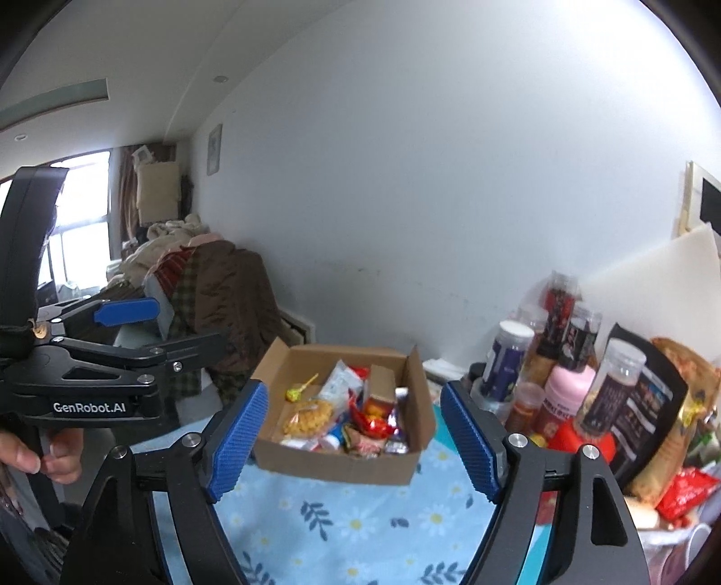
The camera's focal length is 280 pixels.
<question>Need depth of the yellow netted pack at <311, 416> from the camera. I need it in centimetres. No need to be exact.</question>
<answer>41 centimetres</answer>
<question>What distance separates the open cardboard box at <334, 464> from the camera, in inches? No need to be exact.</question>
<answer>13 inches</answer>
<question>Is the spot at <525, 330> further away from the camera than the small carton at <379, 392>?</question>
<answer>no</answer>
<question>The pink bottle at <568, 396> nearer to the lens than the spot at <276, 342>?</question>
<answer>yes</answer>
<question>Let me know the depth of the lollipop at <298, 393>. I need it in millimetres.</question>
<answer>508 millimetres</answer>
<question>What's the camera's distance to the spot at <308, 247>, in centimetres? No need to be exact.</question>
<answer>101 centimetres</answer>
